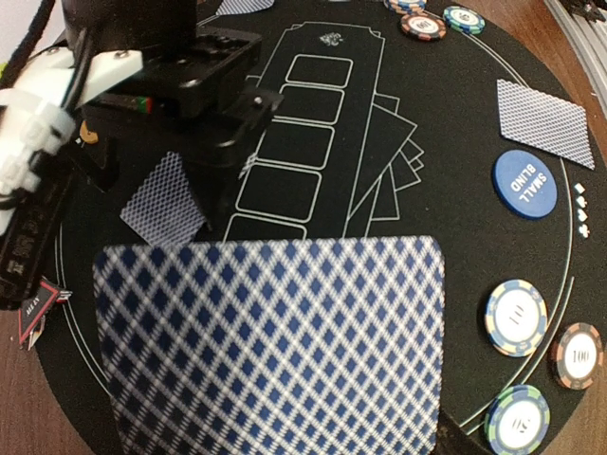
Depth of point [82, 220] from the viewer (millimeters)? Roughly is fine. 196 mm
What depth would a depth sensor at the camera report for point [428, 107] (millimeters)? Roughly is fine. 198 mm
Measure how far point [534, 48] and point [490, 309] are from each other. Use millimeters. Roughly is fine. 262 mm
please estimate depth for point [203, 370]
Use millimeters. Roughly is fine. 45 mm
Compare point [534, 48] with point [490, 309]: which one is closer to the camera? point [490, 309]
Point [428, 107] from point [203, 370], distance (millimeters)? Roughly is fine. 212 mm
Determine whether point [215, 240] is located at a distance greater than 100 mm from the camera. yes
